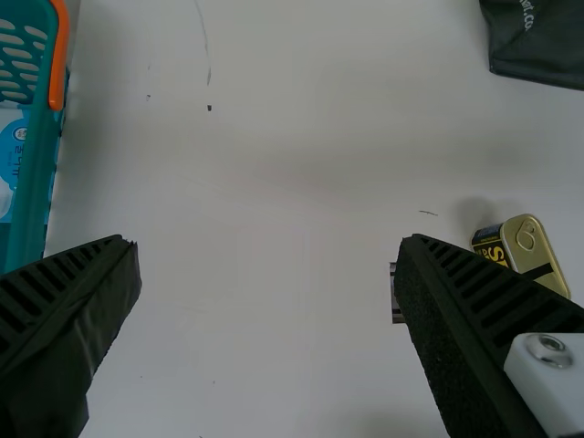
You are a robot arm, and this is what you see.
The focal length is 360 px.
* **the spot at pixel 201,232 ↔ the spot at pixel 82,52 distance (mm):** 210
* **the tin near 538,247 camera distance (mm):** 352
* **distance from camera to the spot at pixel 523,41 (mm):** 431
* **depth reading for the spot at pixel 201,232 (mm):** 328
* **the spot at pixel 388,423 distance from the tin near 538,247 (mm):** 227
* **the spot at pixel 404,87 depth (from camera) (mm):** 423
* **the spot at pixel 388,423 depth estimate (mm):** 329
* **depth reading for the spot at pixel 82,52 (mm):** 341
